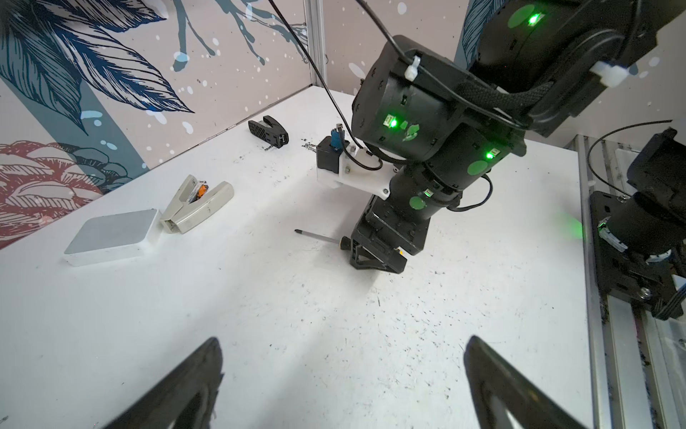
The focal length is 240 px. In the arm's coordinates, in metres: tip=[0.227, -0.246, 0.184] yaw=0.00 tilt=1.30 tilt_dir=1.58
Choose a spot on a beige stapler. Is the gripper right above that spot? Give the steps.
Beige stapler: pixel (187, 212)
Going straight down, the gripper lands at: (346, 428)
Offset right in the picture ≈ -0.232 m
Offset up in the picture ≈ 0.229 m
Picture right, in the arm's axes = (cos(yaw), sin(yaw)) = (cos(0.00), sin(0.00)) = (1.000, 0.000)
Picture up, in the arm's axes = (-sin(yaw), cos(yaw)) = (0.000, 1.000)
Move = offset right × picture right + offset up × picture up = -0.232 × (1.000, 0.000) + 0.229 × (0.000, 1.000) = (-0.232, 0.229) m
Target = tip + move = (0.227, -0.246) + (-0.232, 0.229) = (-0.005, -0.017) m
Distance to move = √((-0.232)² + 0.229²) = 0.326 m
Lined up (within 0.02 m)? 0.326 ≥ 0.02, so no
